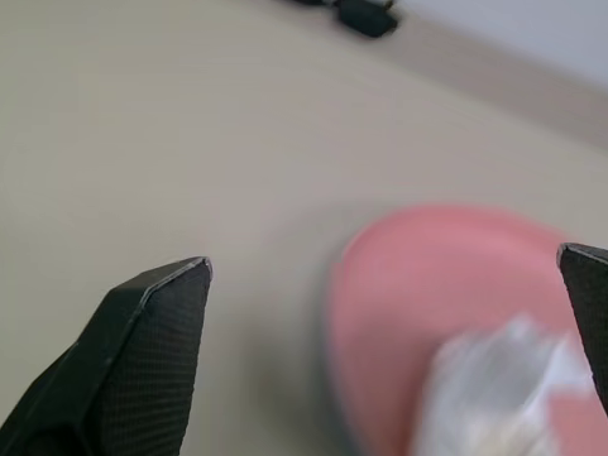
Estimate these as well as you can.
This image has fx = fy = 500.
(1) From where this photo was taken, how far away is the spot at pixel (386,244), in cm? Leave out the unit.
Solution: 23.6
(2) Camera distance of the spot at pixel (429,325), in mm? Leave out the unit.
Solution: 221
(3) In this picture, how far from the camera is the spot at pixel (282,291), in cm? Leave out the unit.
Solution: 22.6
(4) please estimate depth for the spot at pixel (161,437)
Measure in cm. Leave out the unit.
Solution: 7.3
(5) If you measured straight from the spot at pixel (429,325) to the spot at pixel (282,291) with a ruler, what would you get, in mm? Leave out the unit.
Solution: 68
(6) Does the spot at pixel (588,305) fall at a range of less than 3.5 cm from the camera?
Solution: No.
